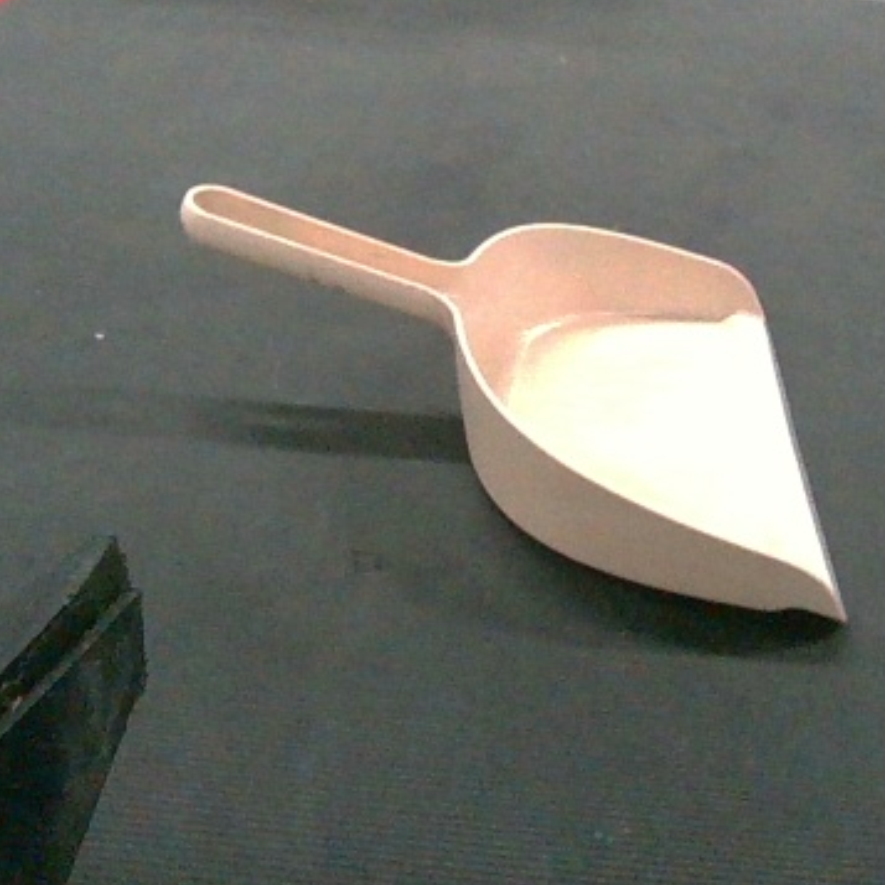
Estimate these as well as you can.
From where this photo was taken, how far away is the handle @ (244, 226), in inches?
16.0 inches
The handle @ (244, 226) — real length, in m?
0.125 metres
